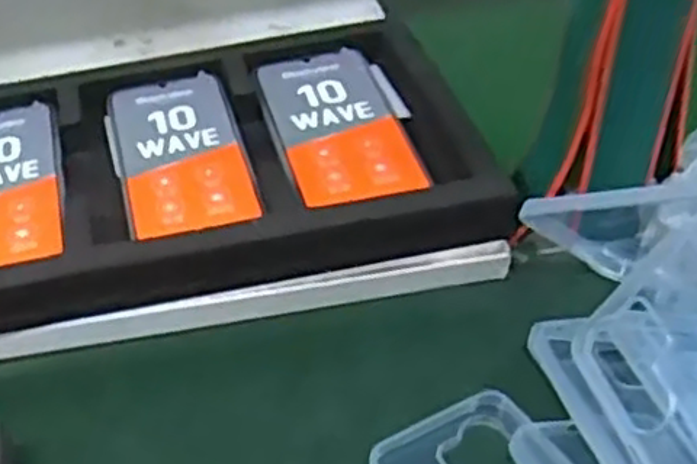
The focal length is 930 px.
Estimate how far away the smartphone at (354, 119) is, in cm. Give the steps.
Opposite edges: (306, 59), (371, 199)
Physical size across the line of sight ~ 9.9 cm
Size in the image = sqrt((371 - 306)**2 + (199 - 59)**2) = 154 px
Depth = focal length * physical size / size in the image = 930 * 9.9 / 154 = 59.8 cm
